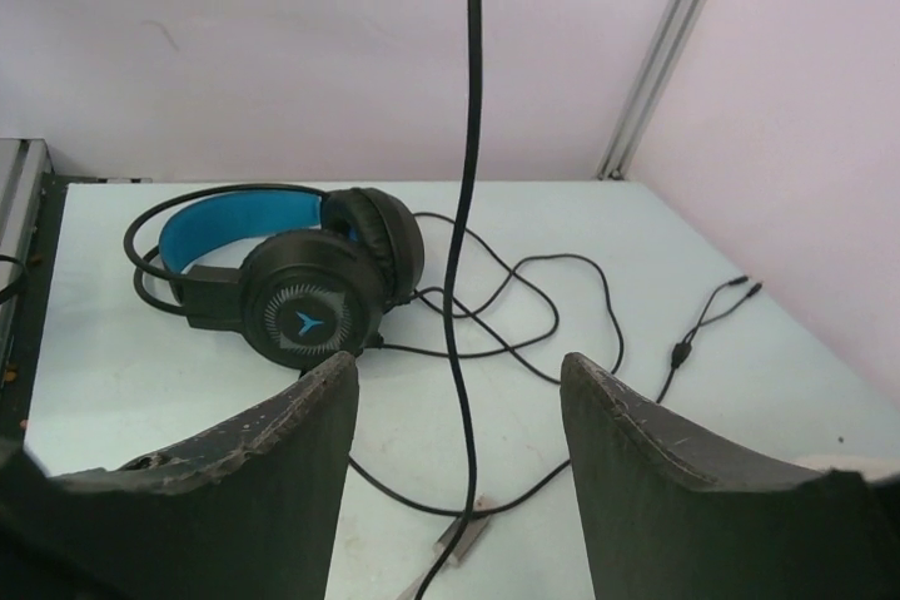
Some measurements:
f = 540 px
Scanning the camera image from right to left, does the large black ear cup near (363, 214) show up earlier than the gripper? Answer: no
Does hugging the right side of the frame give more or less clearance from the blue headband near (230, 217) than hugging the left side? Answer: more
